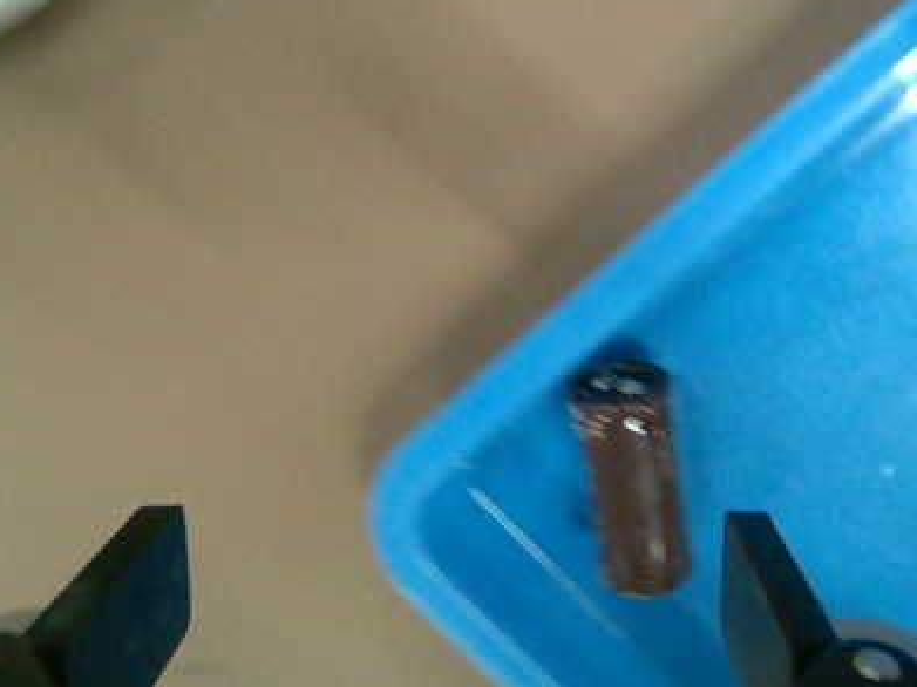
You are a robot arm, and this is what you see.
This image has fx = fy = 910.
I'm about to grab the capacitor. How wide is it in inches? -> The true width of the capacitor is 0.9 inches.
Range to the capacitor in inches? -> Relative to the camera, the capacitor sits at a depth of 9.9 inches.
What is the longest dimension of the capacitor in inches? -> The estimate for the length of the capacitor is 2.7 inches.
